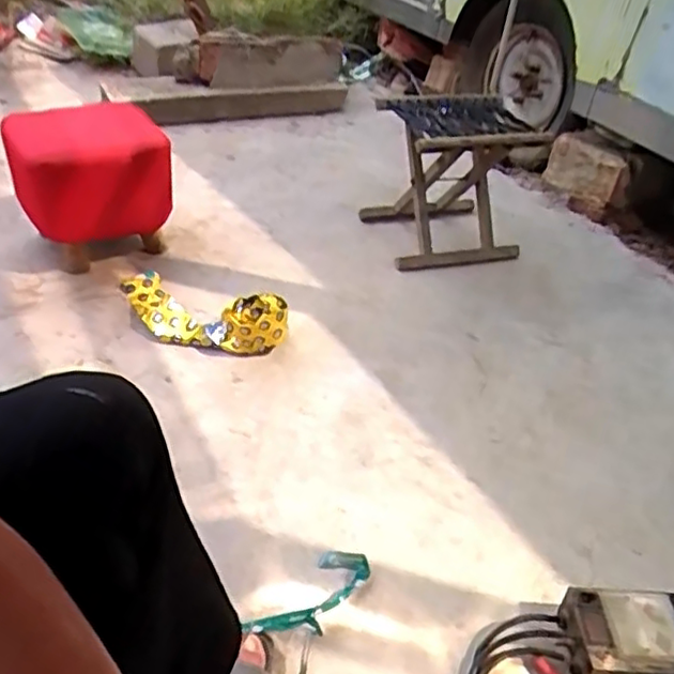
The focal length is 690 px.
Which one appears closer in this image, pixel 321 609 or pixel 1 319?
pixel 321 609

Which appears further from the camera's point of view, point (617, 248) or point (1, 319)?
point (617, 248)

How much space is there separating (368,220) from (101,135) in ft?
2.141

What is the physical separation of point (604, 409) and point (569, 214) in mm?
711

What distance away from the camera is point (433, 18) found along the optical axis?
2046mm

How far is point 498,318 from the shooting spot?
1411mm

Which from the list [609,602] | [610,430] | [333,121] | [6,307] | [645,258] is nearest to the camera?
[609,602]

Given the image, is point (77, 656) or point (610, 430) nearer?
point (77, 656)

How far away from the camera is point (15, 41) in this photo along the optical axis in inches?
92.85

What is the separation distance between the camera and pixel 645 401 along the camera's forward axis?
1227 mm

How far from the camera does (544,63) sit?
1838 mm

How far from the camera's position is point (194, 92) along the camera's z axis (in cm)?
211.1

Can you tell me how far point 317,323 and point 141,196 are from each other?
42.5 centimetres

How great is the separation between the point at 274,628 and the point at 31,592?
522 millimetres

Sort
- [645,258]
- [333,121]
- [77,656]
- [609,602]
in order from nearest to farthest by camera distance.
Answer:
[77,656], [609,602], [645,258], [333,121]

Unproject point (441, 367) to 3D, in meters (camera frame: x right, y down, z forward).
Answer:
(0.194, 0.057, 1.289)

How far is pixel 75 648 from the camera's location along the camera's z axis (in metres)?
0.343

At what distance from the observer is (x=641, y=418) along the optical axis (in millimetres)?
1181

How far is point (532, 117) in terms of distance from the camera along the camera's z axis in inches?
78.89

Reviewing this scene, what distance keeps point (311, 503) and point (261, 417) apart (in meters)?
0.200

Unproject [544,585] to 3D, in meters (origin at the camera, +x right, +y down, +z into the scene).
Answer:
(0.274, 0.329, 0.922)

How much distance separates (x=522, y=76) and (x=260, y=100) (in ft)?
2.794

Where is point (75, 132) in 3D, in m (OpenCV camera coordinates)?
(-0.509, -0.398, 1.335)
